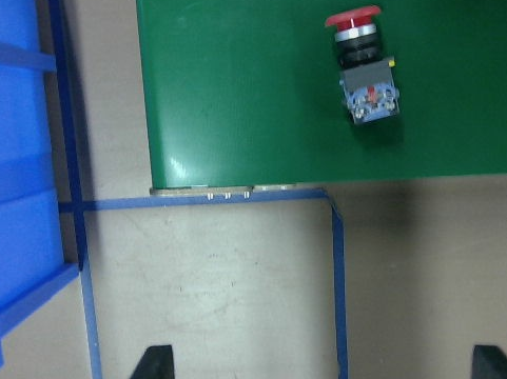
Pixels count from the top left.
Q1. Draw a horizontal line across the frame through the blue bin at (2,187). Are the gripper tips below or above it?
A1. below

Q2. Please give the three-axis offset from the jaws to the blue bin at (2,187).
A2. left: 0.226 m, up: 0.029 m and forward: 0.203 m

